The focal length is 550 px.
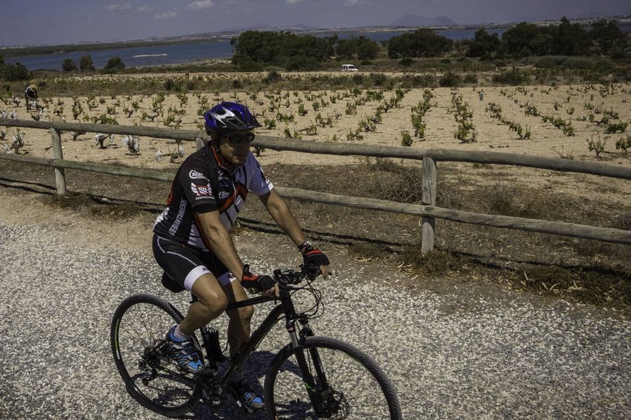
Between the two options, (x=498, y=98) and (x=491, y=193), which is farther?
(x=498, y=98)

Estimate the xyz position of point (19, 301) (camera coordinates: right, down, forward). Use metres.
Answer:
(-3.11, 0.97, 5.55)

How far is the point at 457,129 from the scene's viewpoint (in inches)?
740

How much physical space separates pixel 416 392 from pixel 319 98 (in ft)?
85.9

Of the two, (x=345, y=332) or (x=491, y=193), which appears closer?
(x=345, y=332)

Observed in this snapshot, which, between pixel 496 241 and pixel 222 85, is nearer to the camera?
pixel 496 241

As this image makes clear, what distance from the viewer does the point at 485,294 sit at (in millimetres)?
5608

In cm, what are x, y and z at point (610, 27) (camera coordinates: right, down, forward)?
(4241, -2644, 8292)

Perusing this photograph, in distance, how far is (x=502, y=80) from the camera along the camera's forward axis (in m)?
40.0

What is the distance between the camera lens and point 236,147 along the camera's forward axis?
3.03 meters

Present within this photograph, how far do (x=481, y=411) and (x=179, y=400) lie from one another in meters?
2.09

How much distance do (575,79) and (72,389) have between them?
140ft

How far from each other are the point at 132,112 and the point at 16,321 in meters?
19.5

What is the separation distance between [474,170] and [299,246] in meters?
9.68

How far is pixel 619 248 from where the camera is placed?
267 inches

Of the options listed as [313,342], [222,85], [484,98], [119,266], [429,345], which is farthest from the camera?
[222,85]

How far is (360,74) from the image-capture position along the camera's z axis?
2027 inches

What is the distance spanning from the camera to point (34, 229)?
304 inches

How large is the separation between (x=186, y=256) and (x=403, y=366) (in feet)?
6.94

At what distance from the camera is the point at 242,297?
3.18 m

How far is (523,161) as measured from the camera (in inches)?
238

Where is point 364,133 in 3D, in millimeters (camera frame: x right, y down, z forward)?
(1589, -2526, 18158)

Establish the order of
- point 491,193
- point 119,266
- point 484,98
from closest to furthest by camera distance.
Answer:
1. point 119,266
2. point 491,193
3. point 484,98
